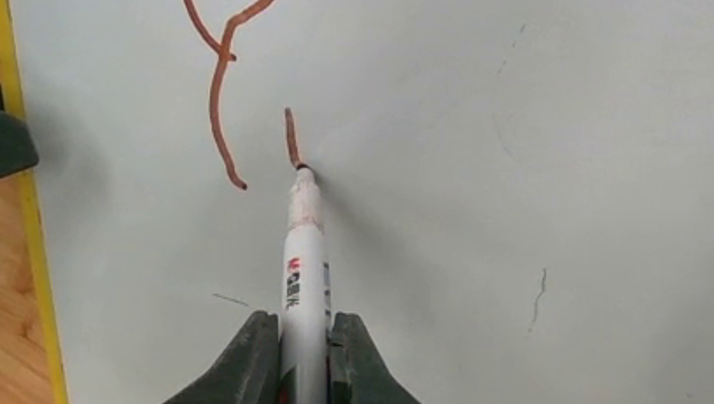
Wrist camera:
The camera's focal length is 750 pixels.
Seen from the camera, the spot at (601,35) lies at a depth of 15.8 cm.
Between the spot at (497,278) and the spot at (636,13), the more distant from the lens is the spot at (497,278).
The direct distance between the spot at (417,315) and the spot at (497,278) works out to 2.8 cm.
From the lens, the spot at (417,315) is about 21.5 cm away.
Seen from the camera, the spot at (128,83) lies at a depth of 19.7 cm.
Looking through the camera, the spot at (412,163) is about 18.7 cm away.
